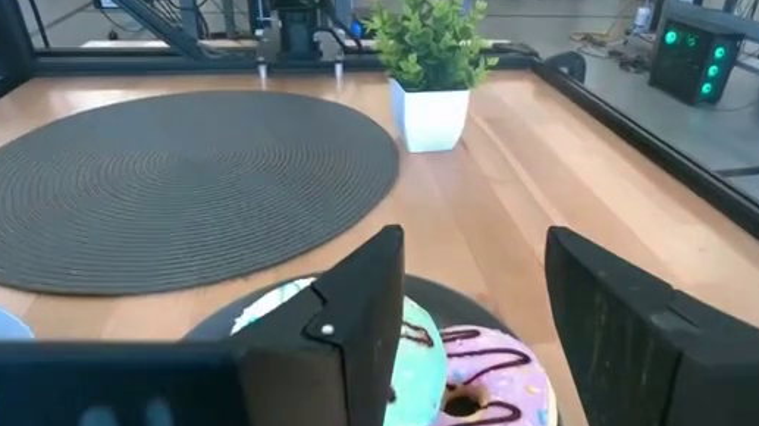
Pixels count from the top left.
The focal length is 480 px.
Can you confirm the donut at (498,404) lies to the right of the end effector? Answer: Yes.
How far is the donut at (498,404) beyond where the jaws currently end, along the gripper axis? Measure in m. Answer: Around 0.058 meters to go.
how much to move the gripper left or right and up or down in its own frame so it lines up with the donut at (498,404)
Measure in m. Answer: The gripper should go 0.019 meters right and 0.103 meters down.
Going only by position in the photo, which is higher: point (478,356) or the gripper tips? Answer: In the photo, the gripper tips appear higher than point (478,356).
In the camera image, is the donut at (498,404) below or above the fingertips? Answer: In the camera image, the donut at (498,404) is below the fingertips.
